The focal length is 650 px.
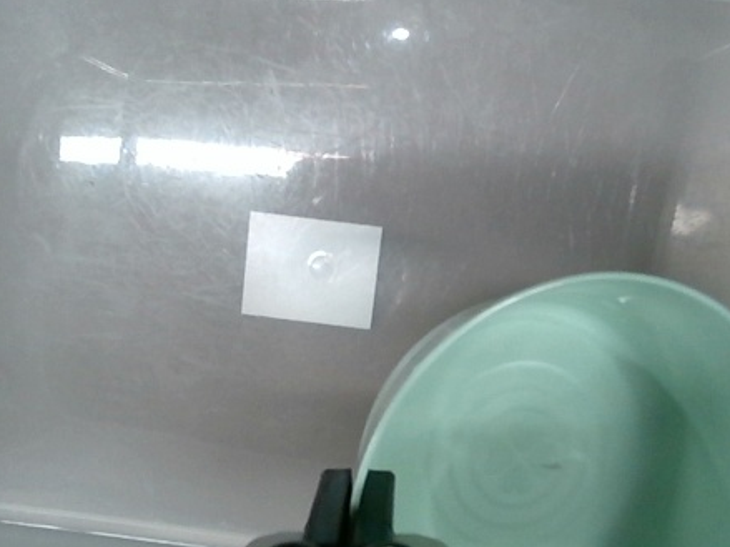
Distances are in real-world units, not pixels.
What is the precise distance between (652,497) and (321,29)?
0.602 ft

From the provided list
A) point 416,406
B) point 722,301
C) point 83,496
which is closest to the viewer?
point 416,406

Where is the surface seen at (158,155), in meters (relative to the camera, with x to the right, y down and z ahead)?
(-0.069, -0.040, 0.221)

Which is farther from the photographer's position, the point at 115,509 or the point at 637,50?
the point at 115,509

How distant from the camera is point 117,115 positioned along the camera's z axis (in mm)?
220

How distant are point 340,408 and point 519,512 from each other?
7.1cm

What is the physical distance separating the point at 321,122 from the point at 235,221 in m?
0.045

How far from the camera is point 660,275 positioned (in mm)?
217

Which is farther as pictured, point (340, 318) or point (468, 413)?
point (340, 318)

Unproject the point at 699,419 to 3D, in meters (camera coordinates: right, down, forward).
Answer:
(0.100, 0.044, 0.185)

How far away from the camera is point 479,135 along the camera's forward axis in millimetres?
214

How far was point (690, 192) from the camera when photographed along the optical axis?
0.212 metres

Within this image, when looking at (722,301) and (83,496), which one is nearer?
(722,301)

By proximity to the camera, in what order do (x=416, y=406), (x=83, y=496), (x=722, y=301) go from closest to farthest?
1. (x=416, y=406)
2. (x=722, y=301)
3. (x=83, y=496)

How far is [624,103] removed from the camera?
20.9cm

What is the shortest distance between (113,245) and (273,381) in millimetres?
72

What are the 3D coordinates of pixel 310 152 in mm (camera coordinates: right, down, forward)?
(-18, -40, 218)

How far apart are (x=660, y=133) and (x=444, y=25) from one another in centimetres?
8.0

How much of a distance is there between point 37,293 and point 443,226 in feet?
0.470

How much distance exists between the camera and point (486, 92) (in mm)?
212

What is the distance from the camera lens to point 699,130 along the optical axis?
0.686ft

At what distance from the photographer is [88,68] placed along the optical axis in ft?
0.714

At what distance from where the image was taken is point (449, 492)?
0.206 m
